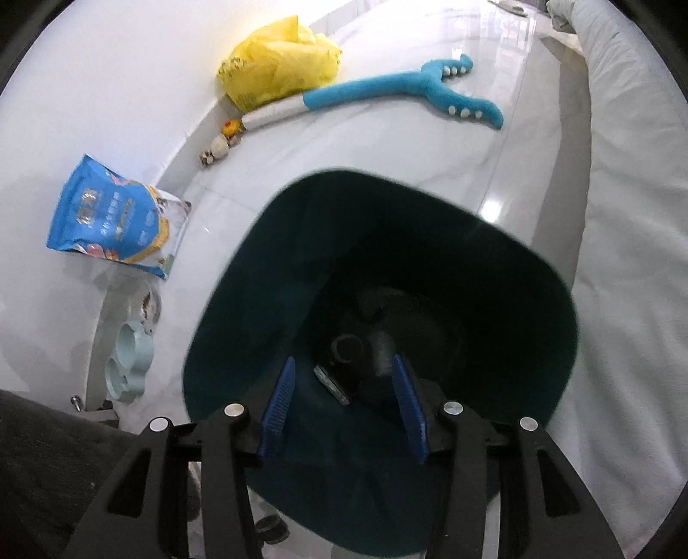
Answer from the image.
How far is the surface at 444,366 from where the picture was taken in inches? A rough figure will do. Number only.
14
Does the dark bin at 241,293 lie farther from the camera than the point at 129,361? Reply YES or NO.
NO.
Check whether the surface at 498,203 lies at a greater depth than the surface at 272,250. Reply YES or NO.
YES.
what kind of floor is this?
It's a shiny, pale floor with faint grey marble-like veining.
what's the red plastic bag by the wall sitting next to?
The plastic bag by the wall is yellow, not red, and it's next to a blue and white stick-like object with a forked end.
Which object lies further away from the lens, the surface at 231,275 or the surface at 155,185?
surface at 155,185
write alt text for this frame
Wrist-camera view of a gripper with two blue-padded fingers over a dark open container, with a few household items on the floor around it.
